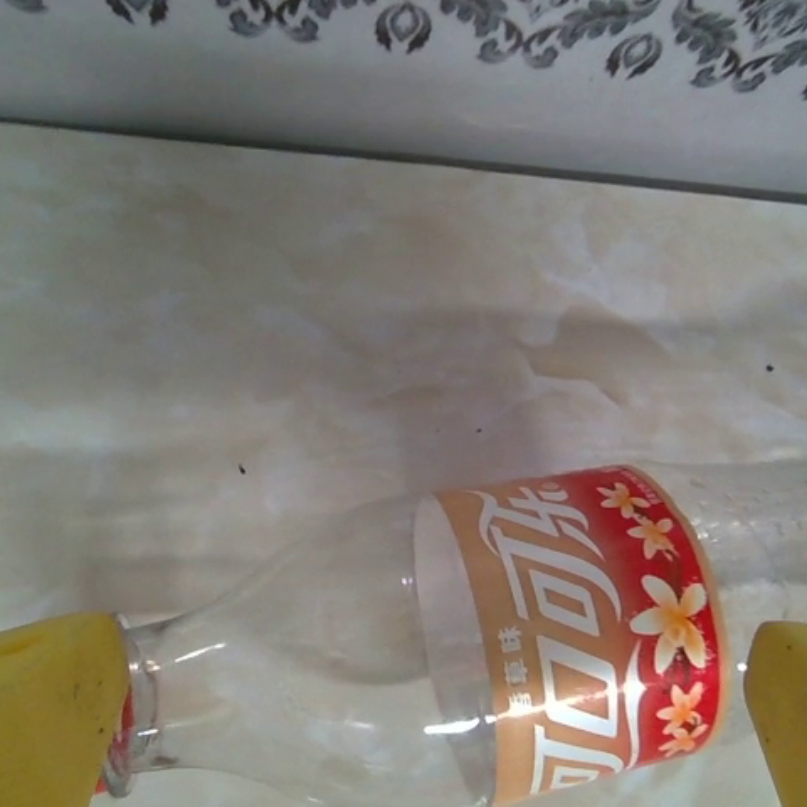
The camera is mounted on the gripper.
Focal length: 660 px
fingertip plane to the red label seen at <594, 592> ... 2 cm
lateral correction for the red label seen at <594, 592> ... Right
